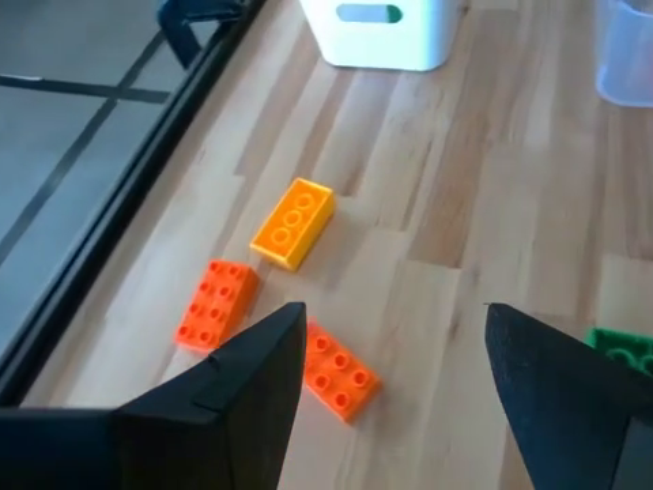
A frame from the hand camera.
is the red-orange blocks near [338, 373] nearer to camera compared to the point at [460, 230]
yes

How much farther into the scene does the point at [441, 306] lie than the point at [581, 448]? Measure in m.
0.218

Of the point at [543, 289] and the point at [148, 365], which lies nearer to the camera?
point at [543, 289]

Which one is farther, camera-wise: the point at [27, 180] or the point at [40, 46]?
point at [40, 46]

